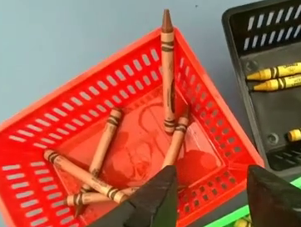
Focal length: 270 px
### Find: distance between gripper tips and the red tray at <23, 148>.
about 156 mm

